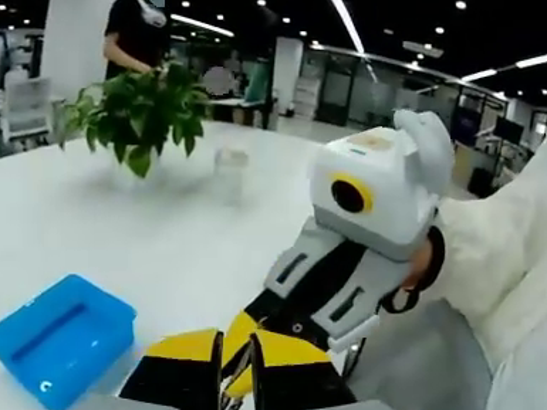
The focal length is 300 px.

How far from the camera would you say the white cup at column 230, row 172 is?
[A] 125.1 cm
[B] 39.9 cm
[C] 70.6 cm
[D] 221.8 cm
C
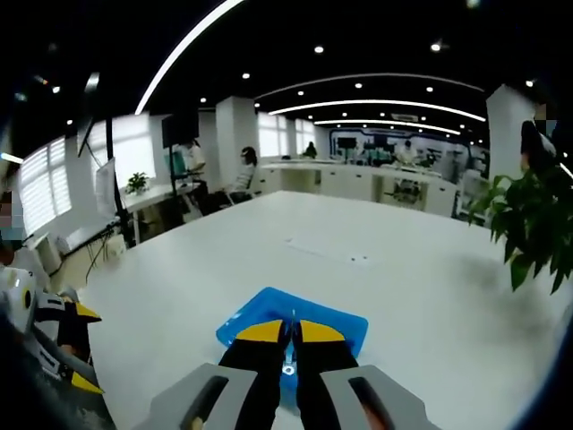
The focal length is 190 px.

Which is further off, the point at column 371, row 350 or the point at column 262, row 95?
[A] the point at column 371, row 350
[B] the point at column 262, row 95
B
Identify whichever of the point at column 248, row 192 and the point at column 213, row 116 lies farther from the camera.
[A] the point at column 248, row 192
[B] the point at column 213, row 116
B
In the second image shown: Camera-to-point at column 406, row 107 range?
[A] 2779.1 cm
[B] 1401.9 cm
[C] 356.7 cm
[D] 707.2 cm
C
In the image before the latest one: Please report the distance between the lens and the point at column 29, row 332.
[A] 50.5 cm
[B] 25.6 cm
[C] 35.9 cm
B
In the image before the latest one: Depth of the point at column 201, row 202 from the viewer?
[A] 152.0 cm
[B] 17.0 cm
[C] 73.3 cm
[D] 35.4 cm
C
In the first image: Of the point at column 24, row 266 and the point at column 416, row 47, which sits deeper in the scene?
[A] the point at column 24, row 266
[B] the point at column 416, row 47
B
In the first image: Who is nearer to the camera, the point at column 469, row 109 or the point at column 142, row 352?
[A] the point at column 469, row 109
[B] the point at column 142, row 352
B
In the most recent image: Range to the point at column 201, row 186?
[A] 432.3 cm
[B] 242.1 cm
B
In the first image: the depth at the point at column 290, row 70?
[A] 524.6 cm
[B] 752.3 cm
A
